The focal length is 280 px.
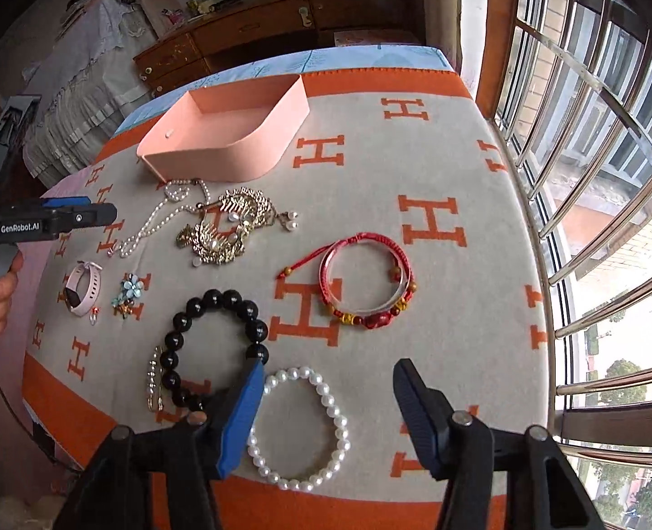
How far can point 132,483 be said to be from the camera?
0.040 metres

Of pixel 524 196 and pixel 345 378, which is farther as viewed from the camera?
pixel 524 196

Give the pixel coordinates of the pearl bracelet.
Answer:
(300, 428)

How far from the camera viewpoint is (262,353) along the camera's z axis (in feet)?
0.516

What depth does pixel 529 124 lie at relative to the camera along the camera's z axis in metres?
0.570

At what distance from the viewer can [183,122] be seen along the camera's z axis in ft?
0.972

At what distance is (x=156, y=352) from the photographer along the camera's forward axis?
0.181 m

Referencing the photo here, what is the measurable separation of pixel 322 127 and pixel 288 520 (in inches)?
12.90

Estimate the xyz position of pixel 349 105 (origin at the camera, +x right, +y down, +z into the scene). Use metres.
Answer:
(0.025, -0.176, 0.266)

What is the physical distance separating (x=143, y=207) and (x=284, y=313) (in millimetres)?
225

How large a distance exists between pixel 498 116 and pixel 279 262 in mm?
901

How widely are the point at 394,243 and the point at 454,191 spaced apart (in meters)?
0.073

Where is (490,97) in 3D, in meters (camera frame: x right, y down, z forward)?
(0.501, -0.535, 0.627)

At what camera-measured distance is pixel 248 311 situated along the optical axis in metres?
0.170

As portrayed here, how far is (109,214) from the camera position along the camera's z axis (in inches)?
6.82

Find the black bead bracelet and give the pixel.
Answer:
[214,343]

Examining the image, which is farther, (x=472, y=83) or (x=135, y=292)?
(x=472, y=83)

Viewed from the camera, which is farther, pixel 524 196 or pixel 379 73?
pixel 524 196

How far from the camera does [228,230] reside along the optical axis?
21.7 cm
